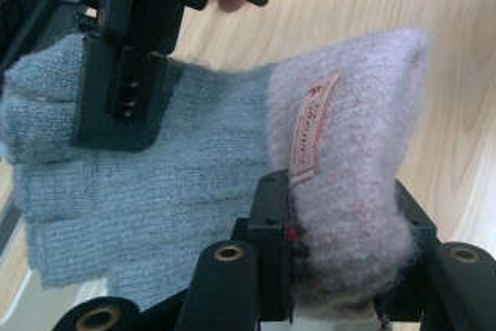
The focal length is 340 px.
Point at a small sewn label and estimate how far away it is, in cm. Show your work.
Location: (314, 103)
Edge pixels: (296, 181), (322, 79)
Size in pixels = √((322 - 296)² + (181 - 79)²) = 105 px
True size ≈ 3.0 cm
Depth = focal length × true size / size in pixels = 340 × 3.0 / 105 = 9.7 cm
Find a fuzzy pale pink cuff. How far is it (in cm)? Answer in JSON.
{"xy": [358, 240], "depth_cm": 7.8}
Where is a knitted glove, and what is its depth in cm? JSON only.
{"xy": [126, 210], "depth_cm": 11.7}
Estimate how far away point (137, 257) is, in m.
0.109
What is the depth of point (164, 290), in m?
0.103
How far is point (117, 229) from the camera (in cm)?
11.5
